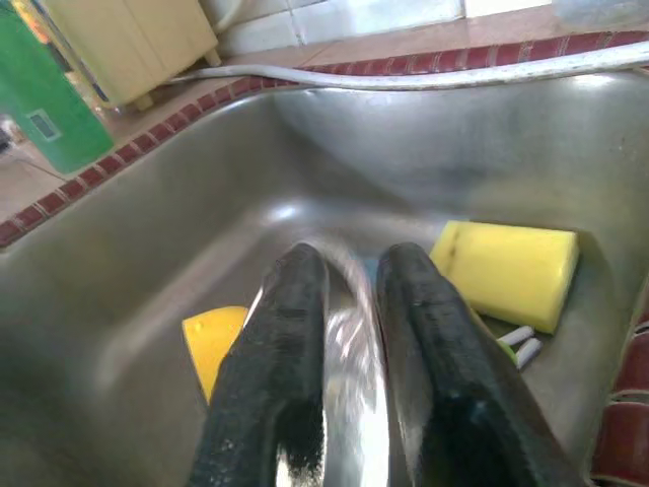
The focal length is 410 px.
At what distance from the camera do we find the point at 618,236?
0.227 m

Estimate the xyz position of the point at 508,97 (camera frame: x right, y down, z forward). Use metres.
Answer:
(0.104, -0.080, 0.229)

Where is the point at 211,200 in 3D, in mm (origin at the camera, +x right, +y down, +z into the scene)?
(-117, -41, 426)

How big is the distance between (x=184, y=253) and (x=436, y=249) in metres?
0.253

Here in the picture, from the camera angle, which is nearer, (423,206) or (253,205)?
(423,206)

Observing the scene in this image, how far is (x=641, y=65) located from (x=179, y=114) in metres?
0.364

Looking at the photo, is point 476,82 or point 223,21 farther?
point 223,21

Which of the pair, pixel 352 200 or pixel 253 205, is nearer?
pixel 352 200

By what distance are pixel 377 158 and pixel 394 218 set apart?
0.192 feet

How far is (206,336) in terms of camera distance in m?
0.234

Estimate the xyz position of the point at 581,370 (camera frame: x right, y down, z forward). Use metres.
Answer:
(0.144, 0.073, 0.226)

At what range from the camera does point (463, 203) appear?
30.6cm

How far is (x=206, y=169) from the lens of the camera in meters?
0.415

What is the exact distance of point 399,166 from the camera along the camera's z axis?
0.328 meters

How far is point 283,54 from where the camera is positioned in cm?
43.3

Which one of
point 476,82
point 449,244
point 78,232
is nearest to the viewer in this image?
point 476,82

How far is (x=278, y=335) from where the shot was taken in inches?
2.45

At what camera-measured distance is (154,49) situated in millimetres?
429

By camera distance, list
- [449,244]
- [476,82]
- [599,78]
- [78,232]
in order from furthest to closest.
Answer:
1. [78,232]
2. [449,244]
3. [476,82]
4. [599,78]

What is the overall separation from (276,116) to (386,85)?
0.458 ft

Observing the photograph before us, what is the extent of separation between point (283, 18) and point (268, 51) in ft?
0.154

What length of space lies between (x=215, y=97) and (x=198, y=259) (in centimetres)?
16.6

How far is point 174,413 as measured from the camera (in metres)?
0.325
